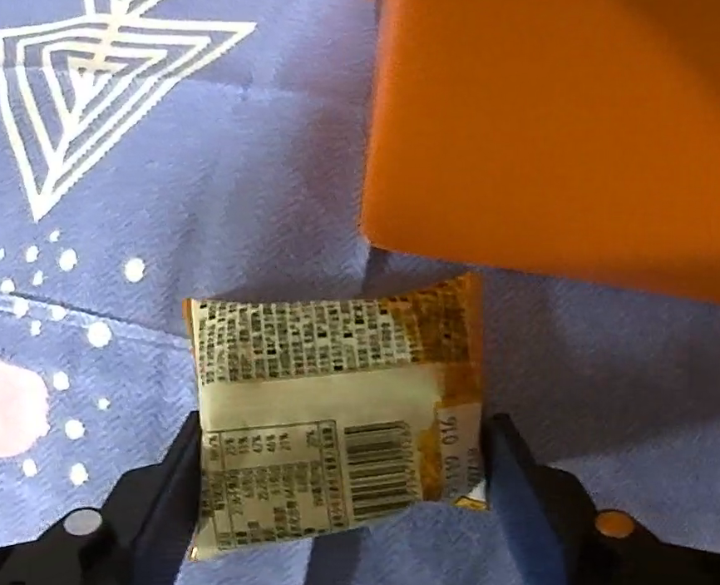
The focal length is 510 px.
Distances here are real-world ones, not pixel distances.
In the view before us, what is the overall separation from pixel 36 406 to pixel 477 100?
0.134 meters

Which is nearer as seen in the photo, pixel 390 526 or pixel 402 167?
pixel 402 167

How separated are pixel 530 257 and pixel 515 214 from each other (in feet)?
0.089

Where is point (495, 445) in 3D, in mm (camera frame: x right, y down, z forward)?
(30, 34, 107)

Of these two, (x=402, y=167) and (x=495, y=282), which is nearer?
(x=402, y=167)

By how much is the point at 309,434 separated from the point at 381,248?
0.164 feet

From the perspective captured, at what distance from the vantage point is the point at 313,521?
0.101 metres

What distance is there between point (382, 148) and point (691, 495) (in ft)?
0.447

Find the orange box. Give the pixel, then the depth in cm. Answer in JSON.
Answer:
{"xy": [645, 81], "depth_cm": 4.6}

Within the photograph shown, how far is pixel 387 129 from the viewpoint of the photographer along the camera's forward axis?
7.1 centimetres

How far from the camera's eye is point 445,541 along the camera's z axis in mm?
119

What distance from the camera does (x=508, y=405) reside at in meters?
0.126

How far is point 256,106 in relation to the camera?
0.140 m

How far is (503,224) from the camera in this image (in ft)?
0.324

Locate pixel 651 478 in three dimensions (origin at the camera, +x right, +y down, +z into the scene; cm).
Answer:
(8.4, 5.3, 12.3)

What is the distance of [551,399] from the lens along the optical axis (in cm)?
12.7

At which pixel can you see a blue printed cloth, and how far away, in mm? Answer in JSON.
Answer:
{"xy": [105, 164], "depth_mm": 135}

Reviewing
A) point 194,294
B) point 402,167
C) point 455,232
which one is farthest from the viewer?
point 194,294

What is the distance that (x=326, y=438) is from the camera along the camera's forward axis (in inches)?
4.09
